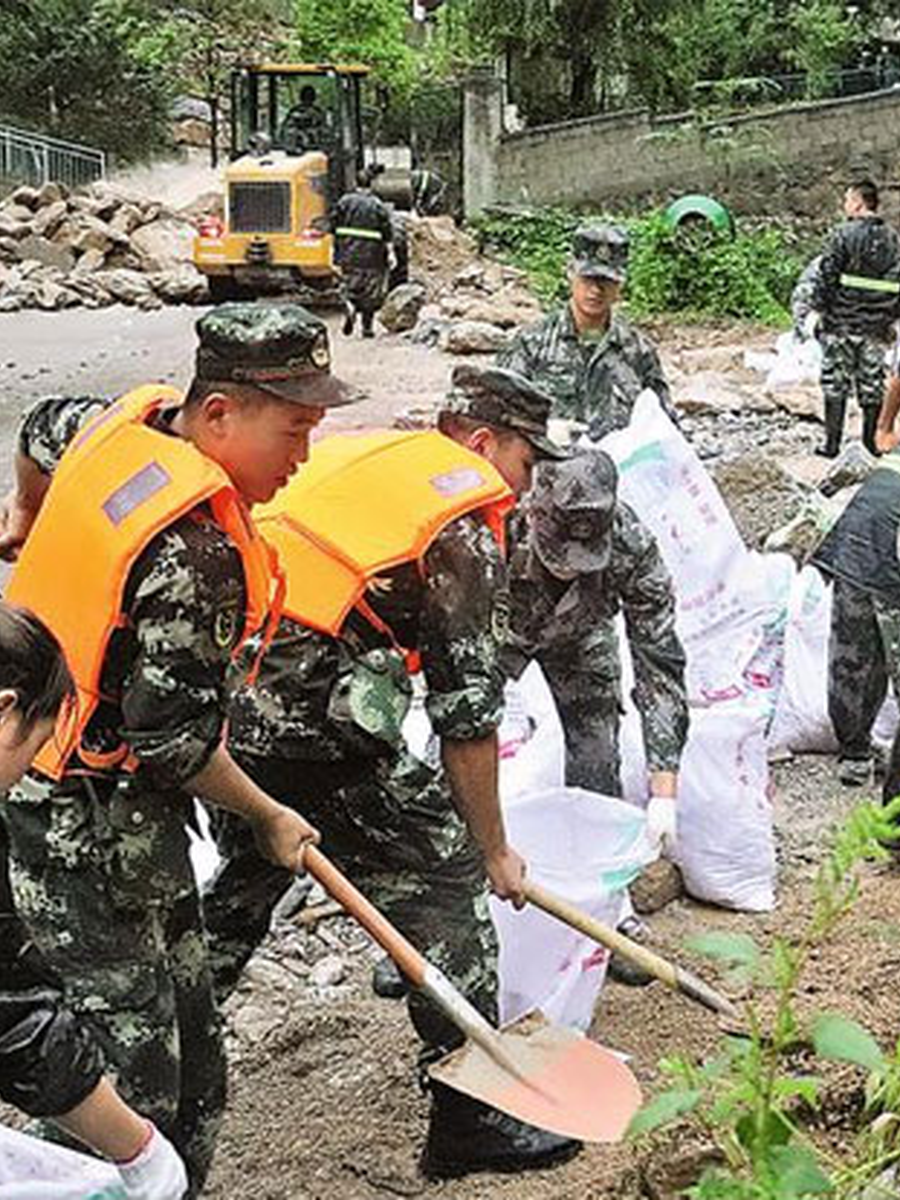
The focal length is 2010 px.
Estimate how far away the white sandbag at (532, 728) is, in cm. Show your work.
Endpoints: (530, 664), (532, 792)
Actual size ≈ 32.4 cm
Size in pixels = √((532 − 530)² + (792 − 664)²) = 128 px
Depth = focal length × actual size ÷ size in pixels = 2010 × 32.4 ÷ 128 = 508.8 cm
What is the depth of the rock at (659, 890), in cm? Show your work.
Endpoints: (630, 899), (681, 874)
Actual size ≈ 14.6 cm
Size in pixels = √((681 − 630)² + (899 − 874)²) = 57 px
Depth = focal length × actual size ÷ size in pixels = 2010 × 14.6 ÷ 57 = 514.8 cm
